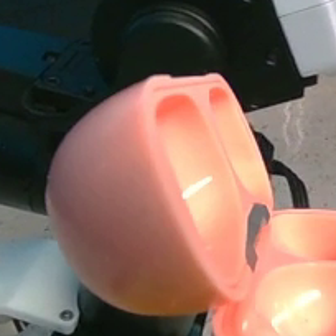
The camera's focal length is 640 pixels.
<question>What distance is the surface at (275, 290) from the camera at? Roughly is fine. Tell me briefly.</question>
<answer>About 7cm from the camera.</answer>
<question>What distance is the surface at (93, 321) from the camera at? Roughly is fine. Tell me briefly.</question>
<answer>About 31cm from the camera.</answer>
<question>What distance is the surface at (8, 40) from the camera at? Roughly is fine. Tell me briefly.</question>
<answer>About 27cm from the camera.</answer>
<question>What distance is the surface at (323, 124) from the camera at? Roughly is fine. Tell me briefly.</question>
<answer>About 67cm from the camera.</answer>
